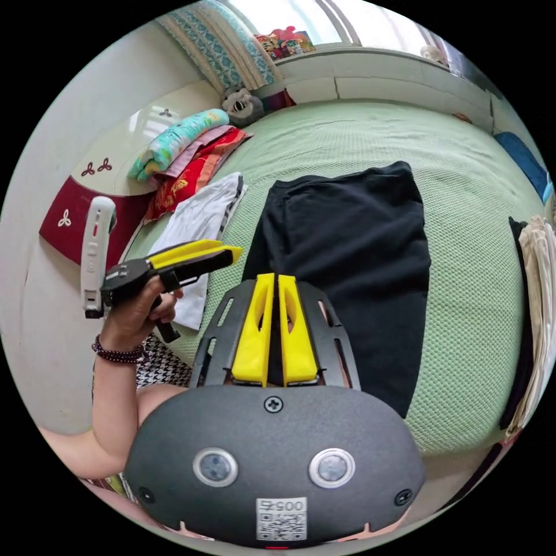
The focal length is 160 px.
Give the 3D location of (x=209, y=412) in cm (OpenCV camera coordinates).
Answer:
(-2.3, 4.4, 4.1)

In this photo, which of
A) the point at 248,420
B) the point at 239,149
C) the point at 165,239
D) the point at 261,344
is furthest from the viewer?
the point at 239,149

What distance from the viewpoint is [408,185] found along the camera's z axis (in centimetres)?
19.5

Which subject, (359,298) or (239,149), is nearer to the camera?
(359,298)

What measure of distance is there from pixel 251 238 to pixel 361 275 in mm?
218

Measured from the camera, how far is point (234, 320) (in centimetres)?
8.0

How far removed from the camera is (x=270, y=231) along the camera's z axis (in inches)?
12.00

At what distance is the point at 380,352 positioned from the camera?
17.2 centimetres

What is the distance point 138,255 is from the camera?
0.593 meters

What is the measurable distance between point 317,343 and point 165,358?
0.767 meters

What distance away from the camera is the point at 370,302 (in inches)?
7.92

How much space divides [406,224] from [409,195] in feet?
0.206

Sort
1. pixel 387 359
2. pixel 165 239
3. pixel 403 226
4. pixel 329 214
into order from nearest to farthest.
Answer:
pixel 387 359 → pixel 403 226 → pixel 329 214 → pixel 165 239

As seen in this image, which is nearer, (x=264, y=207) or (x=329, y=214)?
(x=329, y=214)

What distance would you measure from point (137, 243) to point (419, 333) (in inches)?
42.74

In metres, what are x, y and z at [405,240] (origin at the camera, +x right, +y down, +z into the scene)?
(0.184, -0.061, 0.192)

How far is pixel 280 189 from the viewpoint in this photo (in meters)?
0.330

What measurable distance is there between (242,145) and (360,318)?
0.945 meters

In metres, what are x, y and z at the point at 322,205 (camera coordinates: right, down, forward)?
(0.079, -0.139, 0.271)

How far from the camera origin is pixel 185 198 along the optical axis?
0.553 meters

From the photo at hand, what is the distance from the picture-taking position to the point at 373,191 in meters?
0.240

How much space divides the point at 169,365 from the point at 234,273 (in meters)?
0.612

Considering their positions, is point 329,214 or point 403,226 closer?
point 403,226
